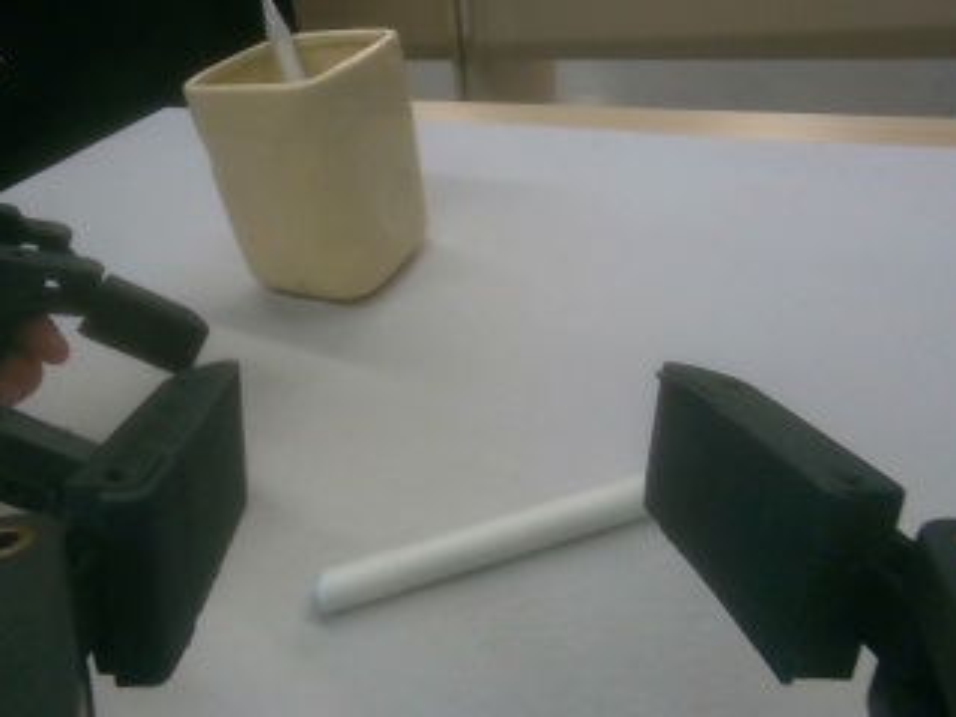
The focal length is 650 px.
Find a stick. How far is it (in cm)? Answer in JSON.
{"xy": [488, 545], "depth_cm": 20.0}
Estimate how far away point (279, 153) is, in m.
0.280
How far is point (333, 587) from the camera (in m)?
0.198
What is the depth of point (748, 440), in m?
0.079
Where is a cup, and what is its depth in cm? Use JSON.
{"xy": [315, 165], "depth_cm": 27.9}
